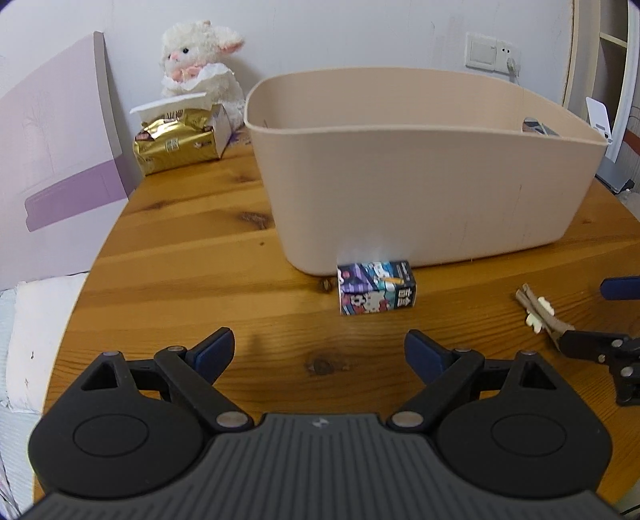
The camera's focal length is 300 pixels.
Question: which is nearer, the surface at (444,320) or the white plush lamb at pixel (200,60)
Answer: surface at (444,320)

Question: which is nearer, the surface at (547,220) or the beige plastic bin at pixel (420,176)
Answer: beige plastic bin at pixel (420,176)

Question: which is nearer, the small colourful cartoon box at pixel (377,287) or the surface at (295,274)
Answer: small colourful cartoon box at pixel (377,287)

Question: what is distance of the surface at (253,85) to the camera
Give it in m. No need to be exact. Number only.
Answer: 0.53

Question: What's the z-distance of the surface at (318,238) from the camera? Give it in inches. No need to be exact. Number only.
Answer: 7

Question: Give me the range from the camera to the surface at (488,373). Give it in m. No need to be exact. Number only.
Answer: 0.09

